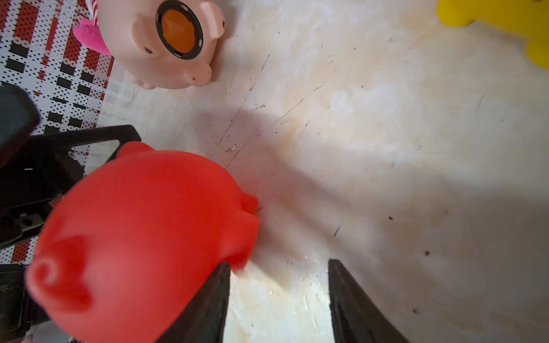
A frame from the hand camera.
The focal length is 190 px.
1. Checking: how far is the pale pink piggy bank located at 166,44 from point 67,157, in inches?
About 4.8 in.
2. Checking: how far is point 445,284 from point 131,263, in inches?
About 5.9 in.
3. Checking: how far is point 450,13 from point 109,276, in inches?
About 8.2 in.
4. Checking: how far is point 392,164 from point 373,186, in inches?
About 0.6 in.
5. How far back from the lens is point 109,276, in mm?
Estimated at 81 mm.
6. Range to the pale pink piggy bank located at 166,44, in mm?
The pale pink piggy bank located at 166,44 sits about 175 mm away.
